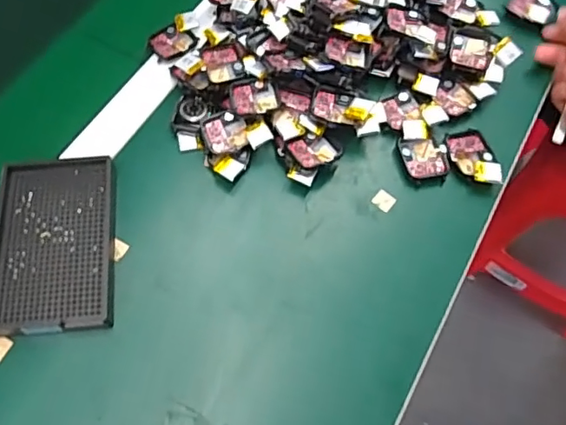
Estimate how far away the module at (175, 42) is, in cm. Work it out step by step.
Edges: (153, 54), (190, 32)
Actual size ≈ 4.2 cm
Apparent size = √((190 − 153)² + (54 − 32)²) = 43 px
Focal length ≈ 540 px
Distance = focal length × actual size ÷ apparent size = 540 × 4.2 ÷ 43 = 52.7 cm
